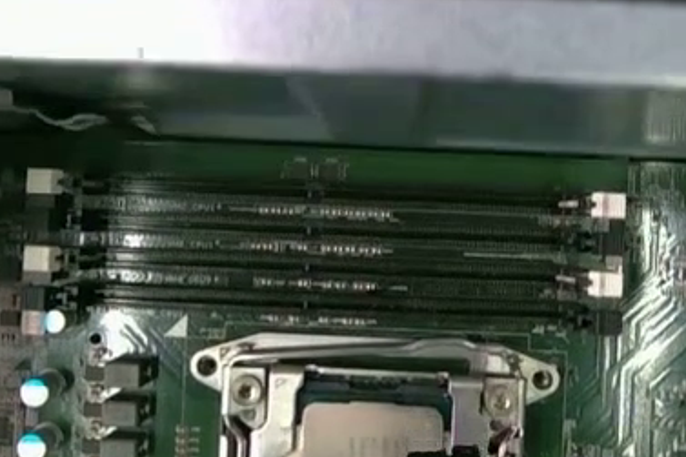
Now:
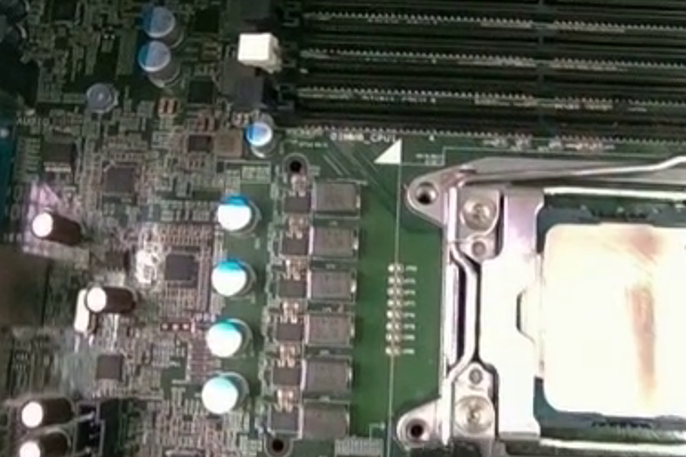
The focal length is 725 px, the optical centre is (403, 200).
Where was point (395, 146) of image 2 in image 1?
[182, 321]
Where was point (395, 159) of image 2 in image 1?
[182, 332]
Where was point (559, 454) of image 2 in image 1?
out of view
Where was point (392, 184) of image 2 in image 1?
[178, 356]
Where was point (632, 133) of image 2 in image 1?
[392, 309]
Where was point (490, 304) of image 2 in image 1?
out of view
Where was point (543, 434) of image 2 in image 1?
out of view
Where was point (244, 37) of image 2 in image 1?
[28, 249]
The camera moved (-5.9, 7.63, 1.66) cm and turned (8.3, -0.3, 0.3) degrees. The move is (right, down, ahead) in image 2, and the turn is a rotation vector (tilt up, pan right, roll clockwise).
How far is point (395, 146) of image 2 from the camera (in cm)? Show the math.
Same point in image 1: (182, 321)
Lens distortion: small
With the camera's turn undone = (182, 321) rotated by (-8.3, 0.3, -0.3) degrees = (179, 433)
Shift in y = 433 - 146 = 287 px
Pixels from centre = 433 - 200 = 233 px
Depth = (focal length · move down - pixels from centre · move ahead) / shift = (725 · 7.63 - 233 · 1.66) / 287 = (5531.75 - 386.78) / 287 = 5144.97 / 287 = 17.9 cm
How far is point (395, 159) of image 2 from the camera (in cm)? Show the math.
Same point in image 1: (182, 332)
Lens distortion: small
With the camera's turn undone = (182, 332) rotated by (-8.3, 0.3, -0.3) degrees = (179, 445)
Shift in y = 445 - 159 = 286 px
Pixels from centre = 445 - 200 = 245 px
Depth = (focal length · move down - pixels from centre · move ahead) / shift = (725 · 7.63 - 245 · 1.66) / 286 = (5531.75 - 406.7) / 286 = 5125.05 / 286 = 17.9 cm
